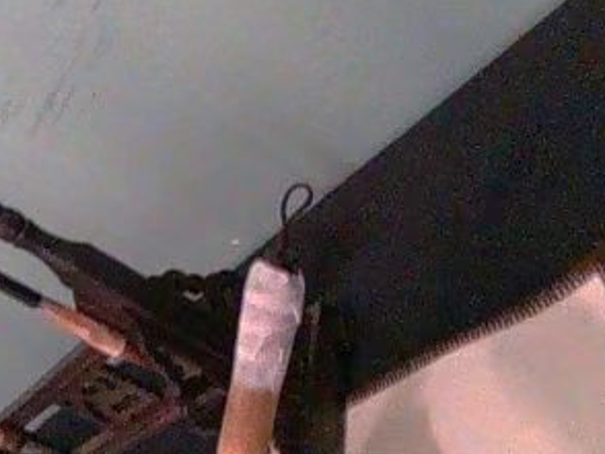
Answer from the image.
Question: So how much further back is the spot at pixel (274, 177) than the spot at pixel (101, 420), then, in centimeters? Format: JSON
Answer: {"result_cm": 10.4}

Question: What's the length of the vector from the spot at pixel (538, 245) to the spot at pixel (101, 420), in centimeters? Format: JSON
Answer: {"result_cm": 21.2}

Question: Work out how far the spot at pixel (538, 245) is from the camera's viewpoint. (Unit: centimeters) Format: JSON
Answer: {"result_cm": 31.4}

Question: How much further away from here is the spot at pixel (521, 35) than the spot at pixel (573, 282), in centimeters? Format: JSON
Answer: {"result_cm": 12.2}

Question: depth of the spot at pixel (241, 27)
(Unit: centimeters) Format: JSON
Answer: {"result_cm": 41.1}

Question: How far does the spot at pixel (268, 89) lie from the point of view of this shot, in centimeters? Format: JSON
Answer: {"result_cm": 43.9}

